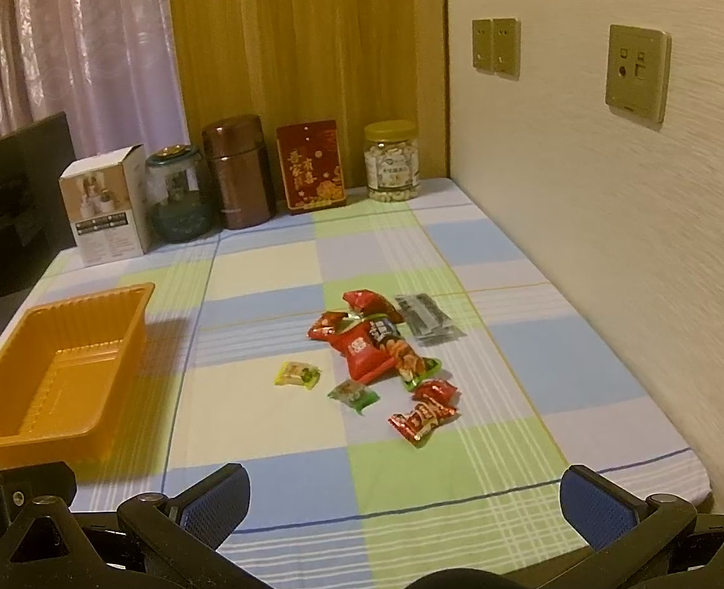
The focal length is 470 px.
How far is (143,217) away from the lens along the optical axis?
2.658ft

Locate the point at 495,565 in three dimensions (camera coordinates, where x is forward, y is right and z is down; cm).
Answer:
(28.4, 9.1, 18.7)

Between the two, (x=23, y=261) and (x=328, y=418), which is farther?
(x=23, y=261)

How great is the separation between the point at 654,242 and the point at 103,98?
1.790m

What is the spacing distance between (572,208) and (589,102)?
134mm

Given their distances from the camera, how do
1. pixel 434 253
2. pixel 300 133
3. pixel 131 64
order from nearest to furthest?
1. pixel 434 253
2. pixel 300 133
3. pixel 131 64

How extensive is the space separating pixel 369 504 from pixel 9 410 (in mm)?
446

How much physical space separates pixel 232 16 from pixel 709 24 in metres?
0.766

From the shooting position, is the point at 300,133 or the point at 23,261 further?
the point at 23,261

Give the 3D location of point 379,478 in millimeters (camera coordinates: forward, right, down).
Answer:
(364, 13, 148)

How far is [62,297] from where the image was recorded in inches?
28.17

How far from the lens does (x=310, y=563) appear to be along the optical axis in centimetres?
30.3

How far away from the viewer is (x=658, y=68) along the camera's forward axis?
12.46 inches

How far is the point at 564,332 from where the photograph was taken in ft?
1.646

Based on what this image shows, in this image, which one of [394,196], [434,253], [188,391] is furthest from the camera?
[394,196]

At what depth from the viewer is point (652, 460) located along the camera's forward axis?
333mm

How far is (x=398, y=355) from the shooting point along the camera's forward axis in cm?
46.4

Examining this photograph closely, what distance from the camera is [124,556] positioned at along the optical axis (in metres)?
0.074

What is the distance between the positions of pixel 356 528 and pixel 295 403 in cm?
15.7

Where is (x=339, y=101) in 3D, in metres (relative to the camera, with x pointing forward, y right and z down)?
(0.866, -0.048, -0.372)

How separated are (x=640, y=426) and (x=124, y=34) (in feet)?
6.129

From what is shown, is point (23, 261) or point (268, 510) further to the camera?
point (23, 261)

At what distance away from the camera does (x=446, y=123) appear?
0.919 meters
